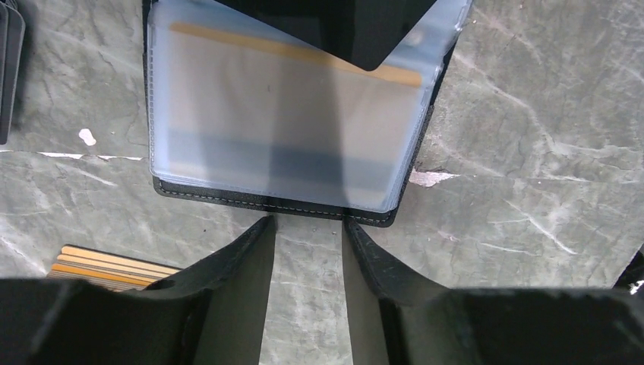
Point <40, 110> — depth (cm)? Around 12.5 cm.
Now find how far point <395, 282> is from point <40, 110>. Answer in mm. My estimate is 145 mm.
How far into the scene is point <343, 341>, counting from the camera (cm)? 19.6 cm.
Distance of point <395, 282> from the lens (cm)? About 7.7 cm.
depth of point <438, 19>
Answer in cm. Roughly 10.8 cm from the viewpoint.
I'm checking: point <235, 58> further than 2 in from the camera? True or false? true
